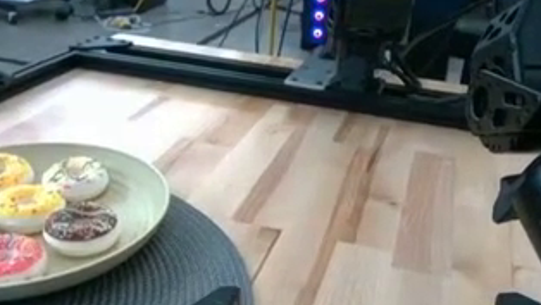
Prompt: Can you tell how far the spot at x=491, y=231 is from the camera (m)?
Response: 0.446m

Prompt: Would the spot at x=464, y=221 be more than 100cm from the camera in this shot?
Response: Nope

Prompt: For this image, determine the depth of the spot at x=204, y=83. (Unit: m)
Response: 0.744m

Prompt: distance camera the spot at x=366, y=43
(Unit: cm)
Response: 66.0cm

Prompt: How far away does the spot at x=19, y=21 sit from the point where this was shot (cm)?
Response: 395.8cm

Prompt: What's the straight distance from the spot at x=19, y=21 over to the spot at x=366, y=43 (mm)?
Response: 3802mm

